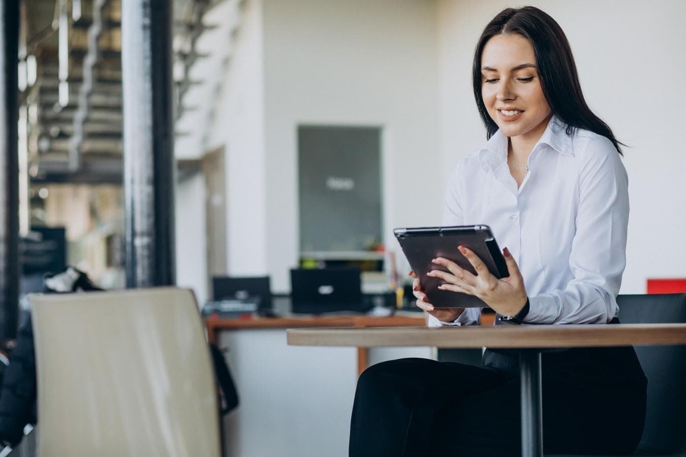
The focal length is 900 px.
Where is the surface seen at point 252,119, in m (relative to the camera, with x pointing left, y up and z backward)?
(0.83, 1.00, -8.22)

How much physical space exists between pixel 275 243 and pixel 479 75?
5.90 m

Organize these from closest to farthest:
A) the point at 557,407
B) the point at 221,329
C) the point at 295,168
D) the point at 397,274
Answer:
1. the point at 557,407
2. the point at 221,329
3. the point at 397,274
4. the point at 295,168

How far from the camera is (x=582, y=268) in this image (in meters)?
1.79

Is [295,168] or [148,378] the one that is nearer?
[148,378]

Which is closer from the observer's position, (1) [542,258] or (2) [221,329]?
(1) [542,258]

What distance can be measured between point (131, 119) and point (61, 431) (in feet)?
9.70

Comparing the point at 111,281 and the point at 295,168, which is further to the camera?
the point at 111,281

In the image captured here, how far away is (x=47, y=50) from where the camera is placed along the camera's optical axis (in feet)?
38.5

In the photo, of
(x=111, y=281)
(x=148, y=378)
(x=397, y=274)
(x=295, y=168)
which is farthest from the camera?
(x=111, y=281)

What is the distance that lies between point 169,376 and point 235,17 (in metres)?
7.04

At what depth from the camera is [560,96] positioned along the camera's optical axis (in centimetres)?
192

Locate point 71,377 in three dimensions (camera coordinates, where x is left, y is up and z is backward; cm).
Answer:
(60, -33, -199)

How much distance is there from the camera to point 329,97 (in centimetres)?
807

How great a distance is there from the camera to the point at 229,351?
190 inches

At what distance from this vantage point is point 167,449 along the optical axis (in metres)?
2.08

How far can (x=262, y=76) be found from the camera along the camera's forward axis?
25.9ft

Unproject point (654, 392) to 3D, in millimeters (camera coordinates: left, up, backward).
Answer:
(-706, -372, -2035)

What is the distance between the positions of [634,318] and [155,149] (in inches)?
125

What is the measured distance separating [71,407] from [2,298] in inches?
200

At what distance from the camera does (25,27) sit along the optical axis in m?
12.3

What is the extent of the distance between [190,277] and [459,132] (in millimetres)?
5086

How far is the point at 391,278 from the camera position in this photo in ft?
20.7
